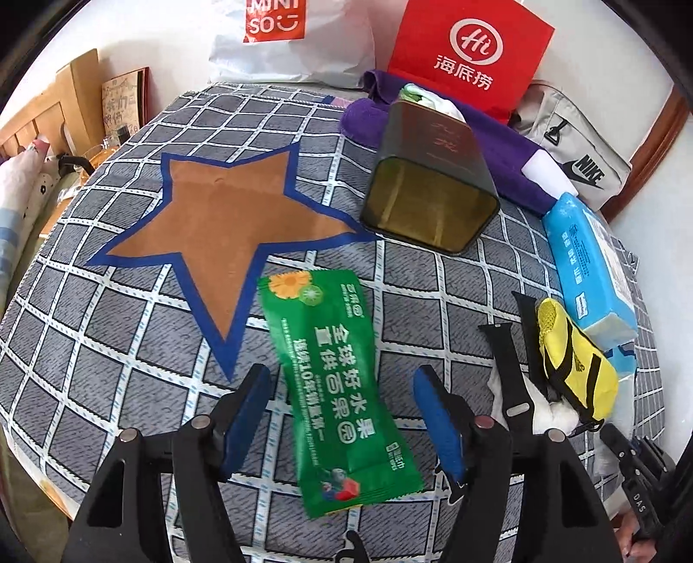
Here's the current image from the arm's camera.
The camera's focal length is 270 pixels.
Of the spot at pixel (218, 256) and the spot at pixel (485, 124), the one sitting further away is the spot at pixel (485, 124).
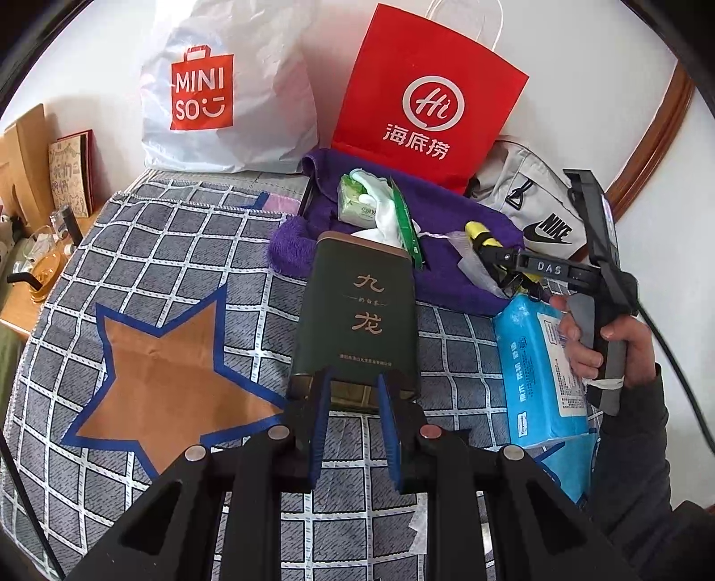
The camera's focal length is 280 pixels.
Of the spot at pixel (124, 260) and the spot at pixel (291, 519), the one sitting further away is the spot at pixel (124, 260).
